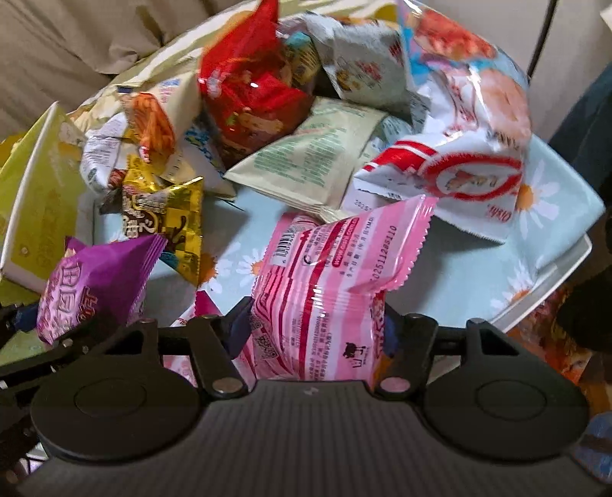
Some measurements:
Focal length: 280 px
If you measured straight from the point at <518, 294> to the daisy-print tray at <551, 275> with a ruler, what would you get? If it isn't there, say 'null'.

1.0 inches

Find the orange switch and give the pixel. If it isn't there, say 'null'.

null

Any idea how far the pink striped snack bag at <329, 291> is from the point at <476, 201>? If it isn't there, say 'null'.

3.5 inches

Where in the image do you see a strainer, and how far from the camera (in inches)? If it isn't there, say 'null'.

null

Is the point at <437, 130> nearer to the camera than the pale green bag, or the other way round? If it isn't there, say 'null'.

The point at <437, 130>

